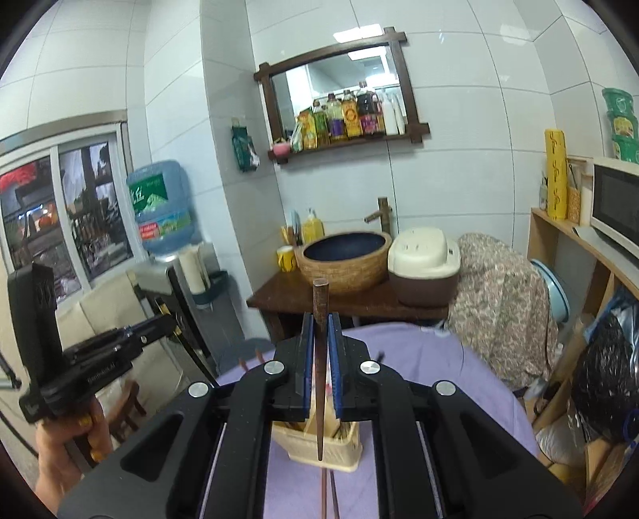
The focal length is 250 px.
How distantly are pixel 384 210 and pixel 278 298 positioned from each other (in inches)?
22.88

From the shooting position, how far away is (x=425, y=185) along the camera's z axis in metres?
0.998

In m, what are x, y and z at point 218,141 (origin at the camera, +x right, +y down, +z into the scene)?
(-0.412, -0.470, 0.854)

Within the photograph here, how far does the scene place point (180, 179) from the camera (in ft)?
2.993

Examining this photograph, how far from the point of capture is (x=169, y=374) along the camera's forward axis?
3.458 feet

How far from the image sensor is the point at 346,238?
1122 millimetres

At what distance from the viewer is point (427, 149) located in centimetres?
93.0

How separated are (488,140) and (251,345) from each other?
4.767ft

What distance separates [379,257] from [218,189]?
0.682 m

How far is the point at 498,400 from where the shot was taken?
13.21 inches

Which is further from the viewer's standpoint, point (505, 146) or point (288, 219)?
point (288, 219)

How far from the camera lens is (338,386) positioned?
7.4cm

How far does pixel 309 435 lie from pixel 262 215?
1006 millimetres

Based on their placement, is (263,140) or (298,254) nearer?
(298,254)

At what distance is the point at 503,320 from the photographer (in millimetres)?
608

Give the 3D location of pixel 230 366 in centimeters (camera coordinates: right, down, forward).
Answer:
(-40.0, 48.7, 96.6)

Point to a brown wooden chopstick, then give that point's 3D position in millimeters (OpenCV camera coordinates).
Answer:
(320, 367), at (0, 61, 125)

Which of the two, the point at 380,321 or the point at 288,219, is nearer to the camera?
the point at 380,321
